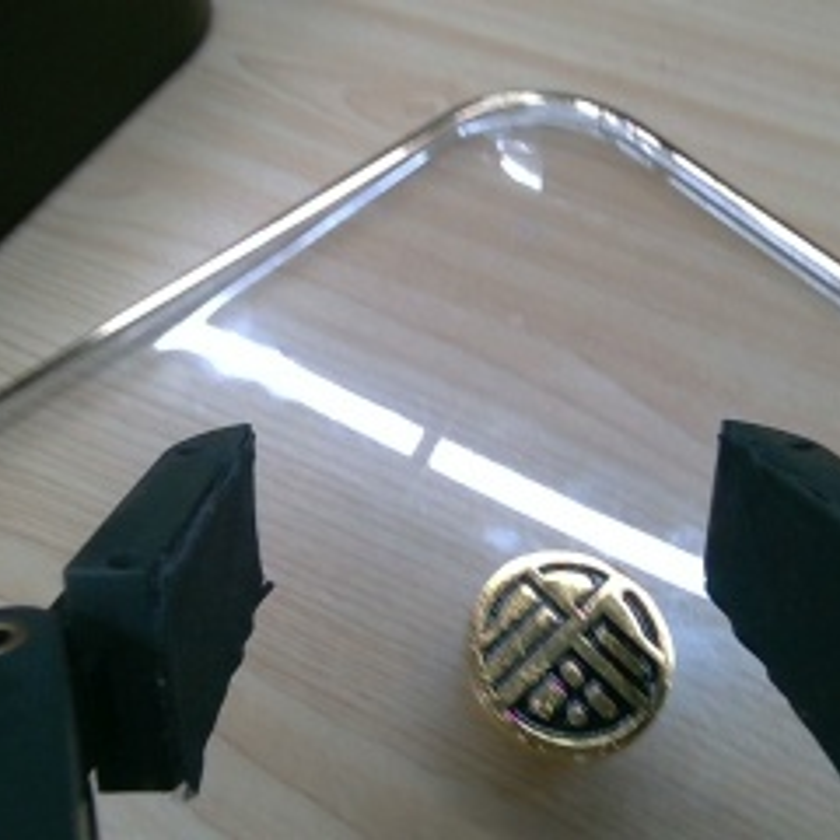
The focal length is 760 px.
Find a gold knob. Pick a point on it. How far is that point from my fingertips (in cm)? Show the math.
Where the fingertips would meet: pixel (479, 464), depth ≈ 11.2 cm
Gold knob: pixel (572, 652), depth ≈ 12.4 cm
Ahead = object depth − fingertip depth = 12.4 − 11.2 = 1.2 cm
Right of the fingertips ≈ 1.6 cm
Down from the fingertips ≈ 3.2 cm
Distance = √(ahead² + right² + down²) = √(1.2² + 1.6² + 3.2²) = 3.8 cm
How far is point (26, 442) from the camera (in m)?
0.174
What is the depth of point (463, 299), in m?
0.193
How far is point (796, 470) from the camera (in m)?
0.084
